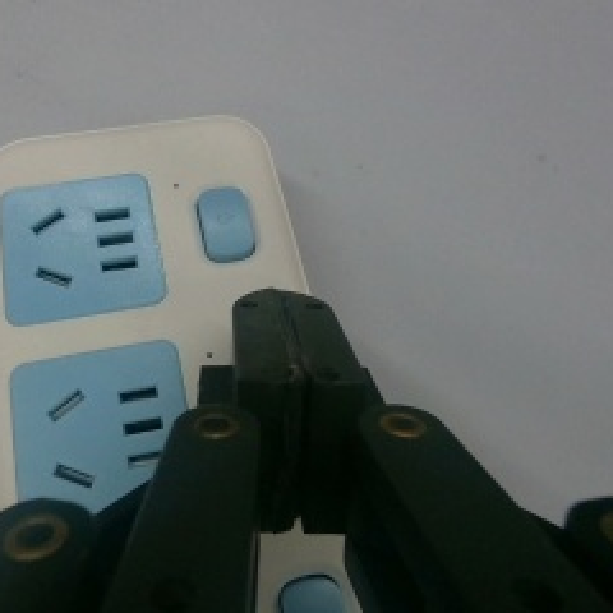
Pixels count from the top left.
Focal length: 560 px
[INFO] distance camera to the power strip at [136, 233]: 5.0 inches
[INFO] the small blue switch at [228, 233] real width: 0.5 inches
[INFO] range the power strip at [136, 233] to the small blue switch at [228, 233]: 0.8 inches
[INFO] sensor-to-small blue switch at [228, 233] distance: 5.0 inches
